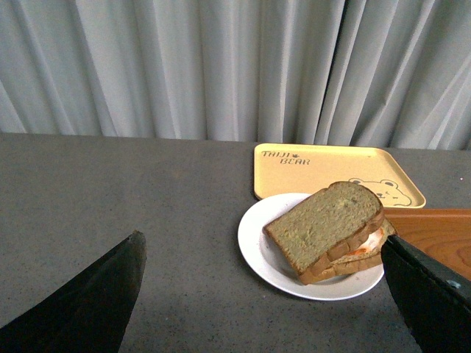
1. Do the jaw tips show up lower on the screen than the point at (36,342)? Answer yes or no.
No.
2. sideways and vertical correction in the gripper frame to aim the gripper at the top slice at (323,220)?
It's 106mm to the right and 166mm down in the gripper's frame.
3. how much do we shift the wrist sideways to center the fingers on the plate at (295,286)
Looks like 62mm to the right.
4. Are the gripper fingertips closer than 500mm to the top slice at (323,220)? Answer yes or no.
yes
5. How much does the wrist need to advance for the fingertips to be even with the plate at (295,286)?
Roughly 158mm.
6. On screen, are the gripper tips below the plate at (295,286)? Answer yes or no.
No.
